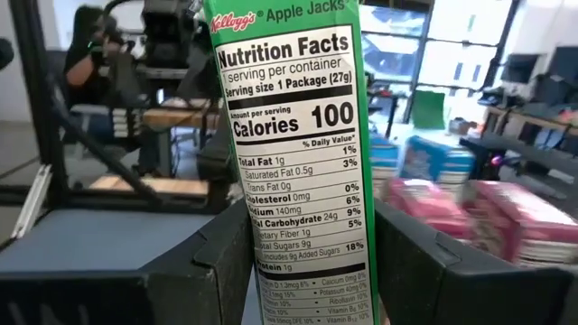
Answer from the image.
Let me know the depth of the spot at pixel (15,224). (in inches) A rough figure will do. 24
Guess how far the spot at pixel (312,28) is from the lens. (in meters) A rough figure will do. 0.07
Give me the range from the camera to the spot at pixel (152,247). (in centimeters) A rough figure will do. 58
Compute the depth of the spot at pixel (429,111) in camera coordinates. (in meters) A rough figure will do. 4.52
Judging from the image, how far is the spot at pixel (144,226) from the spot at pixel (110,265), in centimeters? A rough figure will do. 13
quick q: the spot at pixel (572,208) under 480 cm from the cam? Yes
